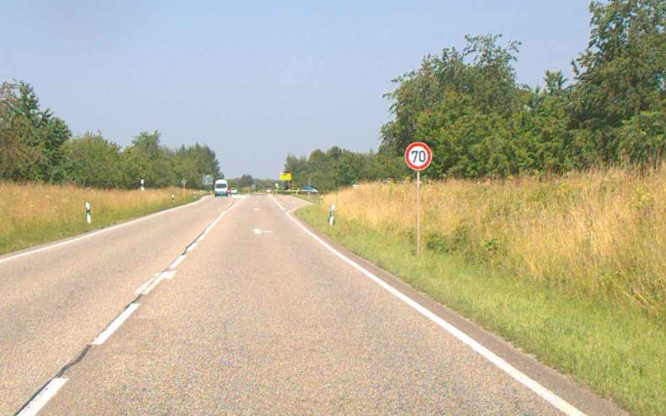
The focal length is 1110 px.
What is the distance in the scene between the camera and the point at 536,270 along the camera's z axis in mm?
18540

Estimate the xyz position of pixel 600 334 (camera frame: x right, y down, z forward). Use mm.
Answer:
(2707, 1221, 11434)

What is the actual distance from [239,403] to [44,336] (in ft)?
14.2

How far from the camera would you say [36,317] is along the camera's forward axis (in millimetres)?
13626

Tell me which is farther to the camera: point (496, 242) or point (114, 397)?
point (496, 242)

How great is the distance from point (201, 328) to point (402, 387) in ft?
13.9

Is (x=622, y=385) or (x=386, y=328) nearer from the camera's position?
(x=622, y=385)

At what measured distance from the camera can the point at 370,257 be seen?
25699 millimetres

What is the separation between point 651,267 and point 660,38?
38.8 meters

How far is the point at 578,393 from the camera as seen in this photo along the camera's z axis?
877cm

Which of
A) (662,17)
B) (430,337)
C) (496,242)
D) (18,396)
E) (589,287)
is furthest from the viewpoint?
(662,17)

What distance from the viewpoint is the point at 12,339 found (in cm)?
1171

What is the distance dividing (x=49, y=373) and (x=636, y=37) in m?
47.3

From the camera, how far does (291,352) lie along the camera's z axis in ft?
35.5

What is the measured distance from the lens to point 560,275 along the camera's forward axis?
1757 centimetres

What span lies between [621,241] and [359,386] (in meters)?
7.68

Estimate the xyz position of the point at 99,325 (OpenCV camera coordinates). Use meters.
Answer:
(-2.74, 1.32, 12.89)

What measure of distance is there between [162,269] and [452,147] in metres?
53.1

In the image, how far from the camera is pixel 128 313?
14.3 metres

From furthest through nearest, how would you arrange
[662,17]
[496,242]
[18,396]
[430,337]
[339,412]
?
1. [662,17]
2. [496,242]
3. [430,337]
4. [18,396]
5. [339,412]

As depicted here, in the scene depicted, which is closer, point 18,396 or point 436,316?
point 18,396

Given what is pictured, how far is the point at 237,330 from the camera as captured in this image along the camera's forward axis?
1252cm

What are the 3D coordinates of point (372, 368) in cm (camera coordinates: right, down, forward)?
(35, 136, 992)
